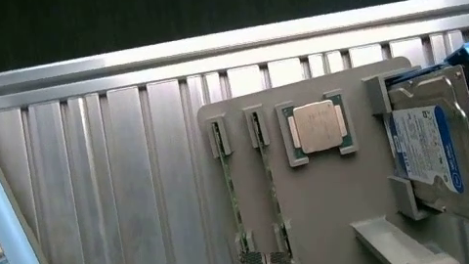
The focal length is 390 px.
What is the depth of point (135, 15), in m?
1.24
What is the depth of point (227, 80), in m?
0.38
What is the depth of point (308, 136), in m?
0.35
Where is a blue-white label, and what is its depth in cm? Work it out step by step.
Location: (418, 131)
Edge pixels: (412, 109), (431, 183)
Size in pixels = √((431 − 412)² + (183 − 109)²) = 76 px
Actual size ≈ 5.7 cm
Distance = focal length × actual size / size in pixels = 390 × 5.7 / 76 = 29.2 cm
